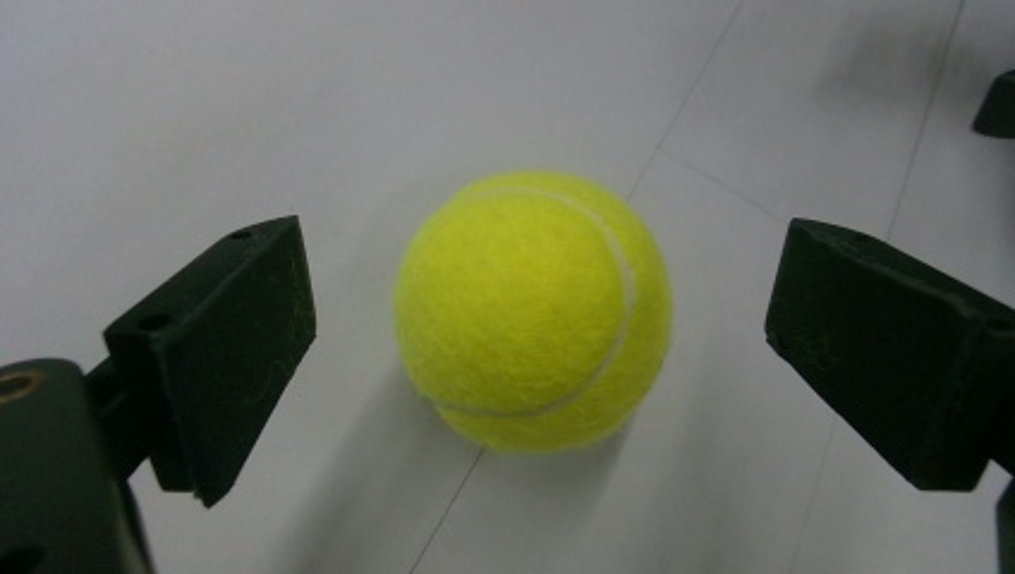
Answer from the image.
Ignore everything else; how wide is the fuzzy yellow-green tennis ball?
roughly 58 mm
